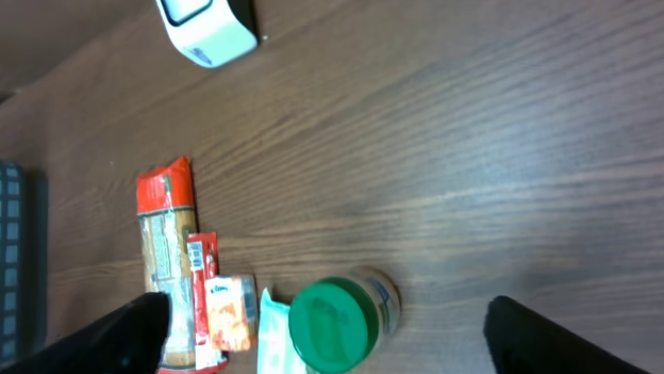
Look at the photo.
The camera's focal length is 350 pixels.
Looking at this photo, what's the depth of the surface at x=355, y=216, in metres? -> The camera is separated from the surface at x=355, y=216 by 0.335 metres.
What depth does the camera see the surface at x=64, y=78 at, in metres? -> The surface at x=64, y=78 lies at roughly 0.612 metres from the camera.
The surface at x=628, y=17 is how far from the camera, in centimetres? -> The range from the camera to the surface at x=628, y=17 is 24.9 centimetres.
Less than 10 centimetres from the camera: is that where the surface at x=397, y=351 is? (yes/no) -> No.
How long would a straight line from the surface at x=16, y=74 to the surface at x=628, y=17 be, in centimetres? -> The surface at x=16, y=74 and the surface at x=628, y=17 are 96.9 centimetres apart.
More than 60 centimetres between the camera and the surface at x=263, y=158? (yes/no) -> No.
